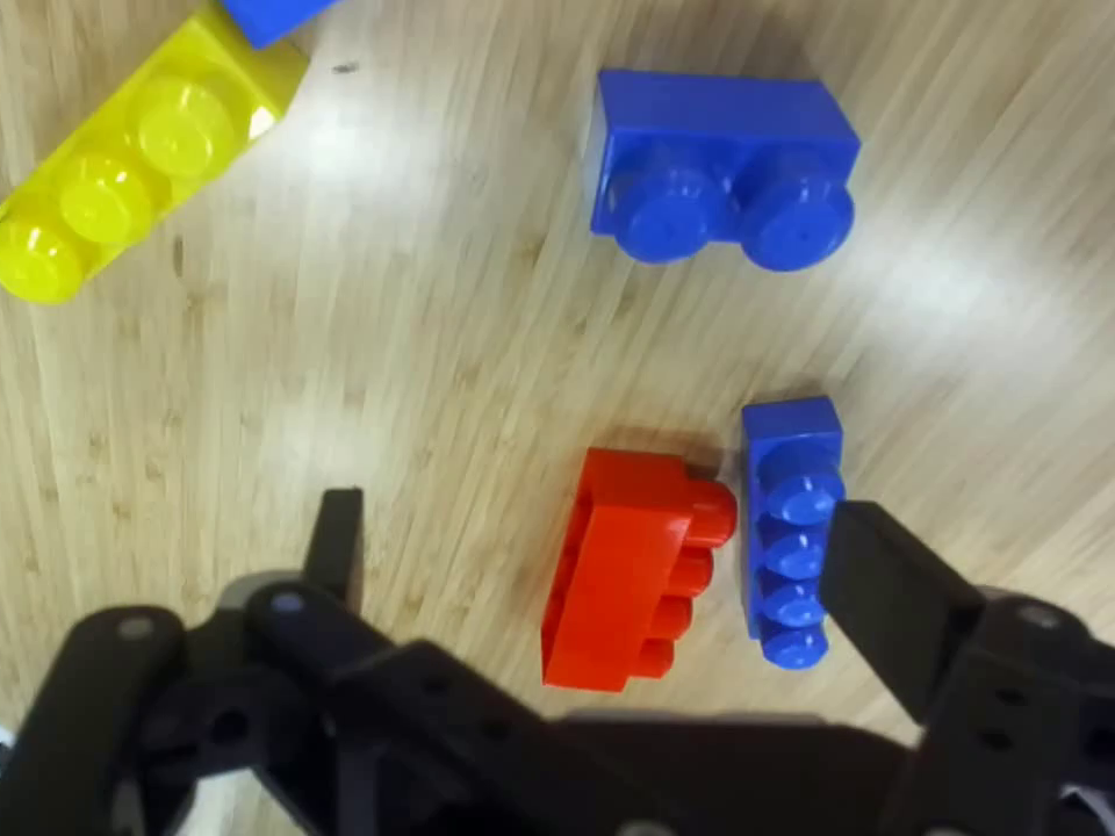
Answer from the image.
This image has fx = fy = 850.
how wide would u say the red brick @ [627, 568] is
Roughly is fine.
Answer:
6 centimeters
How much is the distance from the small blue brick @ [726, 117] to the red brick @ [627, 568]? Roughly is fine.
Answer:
18 centimeters
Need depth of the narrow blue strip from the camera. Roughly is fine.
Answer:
31 centimeters
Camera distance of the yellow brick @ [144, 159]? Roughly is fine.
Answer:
22 centimeters
